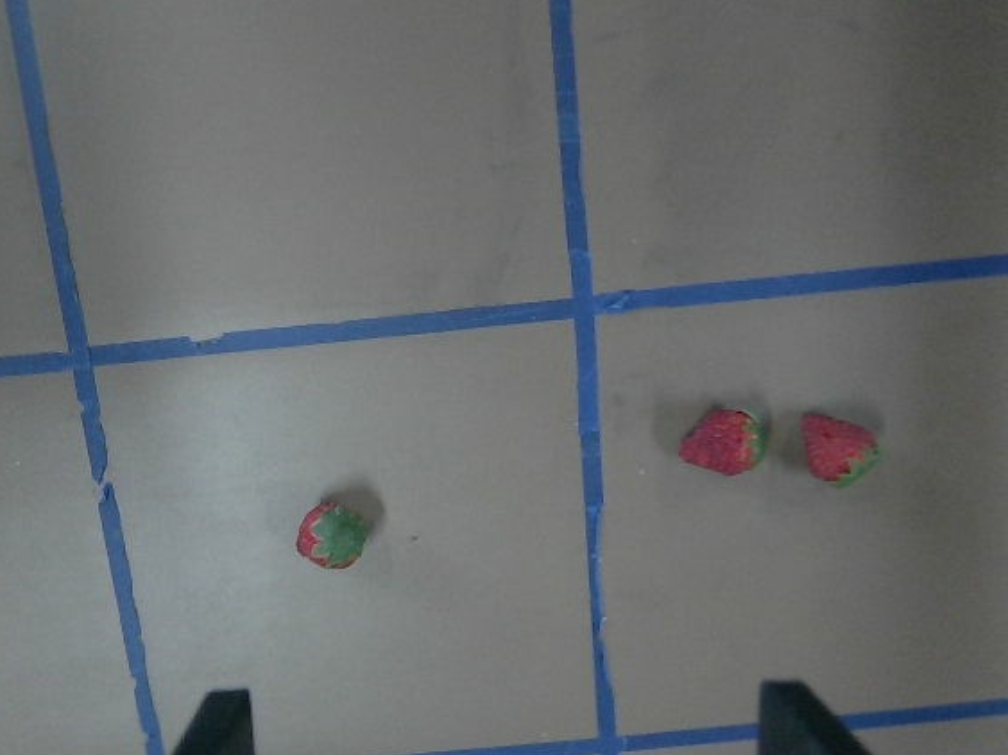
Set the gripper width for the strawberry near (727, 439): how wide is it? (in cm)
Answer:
Just about 3.3 cm.
